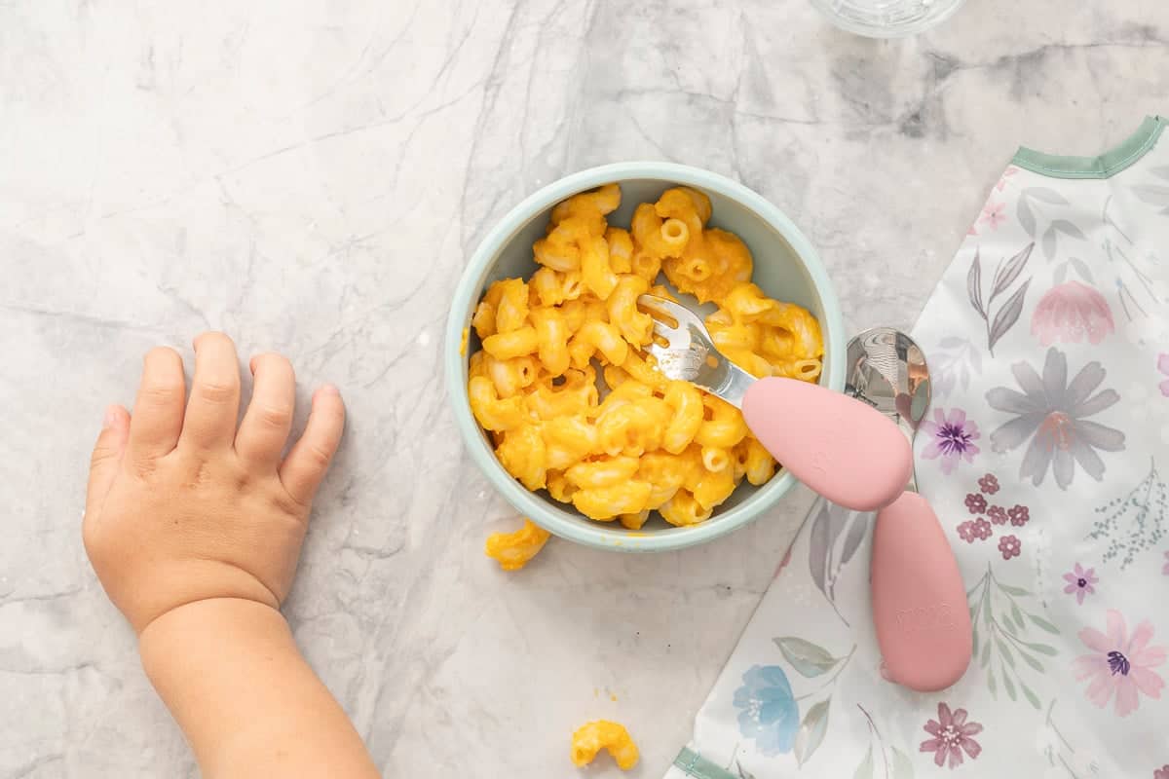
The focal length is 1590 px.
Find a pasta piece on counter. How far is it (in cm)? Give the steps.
Position in the image: (604, 741)
Opposite edges: (573, 738), (639, 754)
Span in pixels = sqrt((639 - 573)**2 + (754 - 738)**2) = 68 px
True span ~ 2.2 cm
Depth = focal length * true span / span in pixels = 1590 * 2.2 / 68 = 51.4 cm
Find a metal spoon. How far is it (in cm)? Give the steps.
Position in the image: (908, 531)
Opposite edges: (881, 327), (933, 688)
Span in pixels = sqrt((933 - 881)**2 + (688 - 327)**2) = 365 px
True span ~ 11.5 cm
Depth = focal length * true span / span in pixels = 1590 * 11.5 / 365 = 50.1 cm
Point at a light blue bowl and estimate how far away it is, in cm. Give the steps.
Position in the image: (771, 275)
Opposite edges: (514, 505), (746, 191)
Span in pixels = sqrt((746 - 514)**2 + (505 - 191)**2) = 390 px
True span ~ 11.6 cm
Depth = focal length * true span / span in pixels = 1590 * 11.6 / 390 = 47.3 cm
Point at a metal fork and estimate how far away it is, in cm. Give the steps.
Position in the image: (789, 416)
Opposite edges: (637, 304), (901, 488)
Span in pixels = sqrt((901 - 637)**2 + (488 - 304)**2) = 322 px
True span ~ 9.1 cm
Depth = focal length * true span / span in pixels = 1590 * 9.1 / 322 = 44.9 cm
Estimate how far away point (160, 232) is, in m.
0.519
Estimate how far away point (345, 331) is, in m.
0.518
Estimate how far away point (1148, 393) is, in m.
0.505
